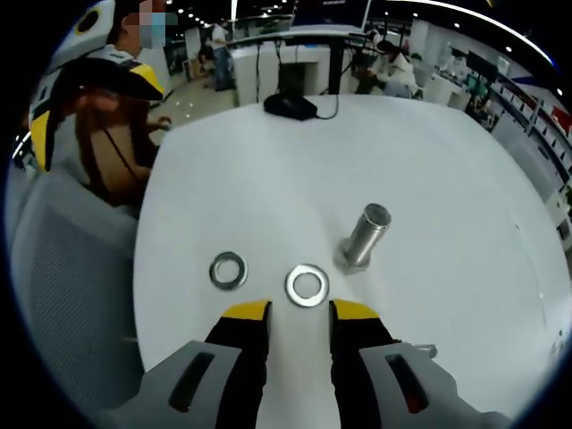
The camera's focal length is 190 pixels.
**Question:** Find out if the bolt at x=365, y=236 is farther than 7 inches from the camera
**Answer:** No.

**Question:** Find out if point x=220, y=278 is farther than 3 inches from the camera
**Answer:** Yes.

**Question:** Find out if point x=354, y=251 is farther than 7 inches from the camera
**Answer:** No.

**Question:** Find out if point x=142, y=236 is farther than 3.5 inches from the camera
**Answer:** Yes.

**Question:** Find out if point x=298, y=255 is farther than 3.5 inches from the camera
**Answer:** Yes.

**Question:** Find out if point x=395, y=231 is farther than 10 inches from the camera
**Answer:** No.

